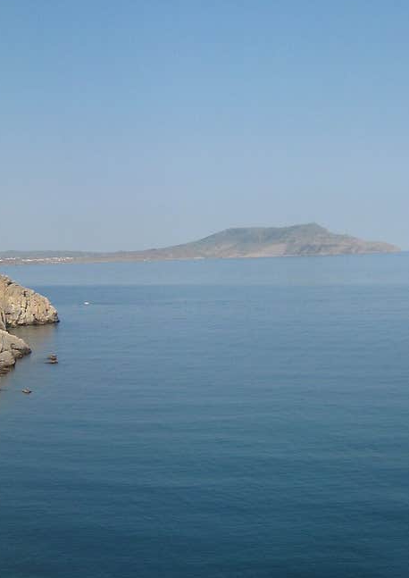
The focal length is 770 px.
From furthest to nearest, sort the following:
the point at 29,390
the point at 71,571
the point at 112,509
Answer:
1. the point at 29,390
2. the point at 112,509
3. the point at 71,571

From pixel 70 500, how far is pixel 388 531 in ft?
56.9

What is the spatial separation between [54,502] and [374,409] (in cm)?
3051

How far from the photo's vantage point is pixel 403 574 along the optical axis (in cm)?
3412

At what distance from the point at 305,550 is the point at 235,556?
10.8 feet

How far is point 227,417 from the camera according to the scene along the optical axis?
62.5 meters

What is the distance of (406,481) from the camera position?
45671 mm

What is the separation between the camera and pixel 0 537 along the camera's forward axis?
38541 millimetres

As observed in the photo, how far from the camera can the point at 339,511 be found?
41.2m

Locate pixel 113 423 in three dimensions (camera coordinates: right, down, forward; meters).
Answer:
(-7.41, 10.94, 62.18)

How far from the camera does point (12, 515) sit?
41.6m

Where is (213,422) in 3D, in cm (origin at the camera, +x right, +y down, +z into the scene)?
(68, 1054, 6096)

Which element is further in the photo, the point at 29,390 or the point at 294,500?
the point at 29,390

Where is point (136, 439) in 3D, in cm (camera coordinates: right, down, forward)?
(-510, 1118, 5686)

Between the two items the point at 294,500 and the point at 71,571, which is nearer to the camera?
the point at 71,571

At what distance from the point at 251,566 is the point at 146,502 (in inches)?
390

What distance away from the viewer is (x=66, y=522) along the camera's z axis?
40266 mm

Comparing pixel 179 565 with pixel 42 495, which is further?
pixel 42 495

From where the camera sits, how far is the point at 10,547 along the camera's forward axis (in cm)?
3727

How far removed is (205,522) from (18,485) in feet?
44.8

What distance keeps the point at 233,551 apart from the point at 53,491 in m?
13.7

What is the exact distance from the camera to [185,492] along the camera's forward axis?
44526 mm

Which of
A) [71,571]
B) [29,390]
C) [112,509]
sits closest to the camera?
[71,571]
